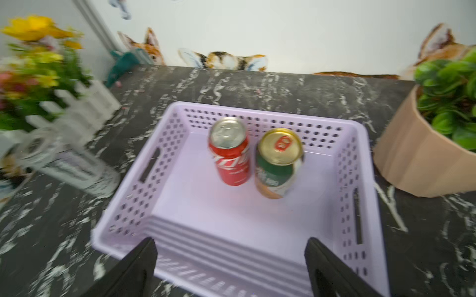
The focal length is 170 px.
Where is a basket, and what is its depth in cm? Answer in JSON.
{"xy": [232, 237], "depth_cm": 27.4}
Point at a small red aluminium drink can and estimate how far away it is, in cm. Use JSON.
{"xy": [228, 143], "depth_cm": 23.2}
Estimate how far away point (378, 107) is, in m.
0.366
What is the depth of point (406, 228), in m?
0.247
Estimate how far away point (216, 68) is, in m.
0.572
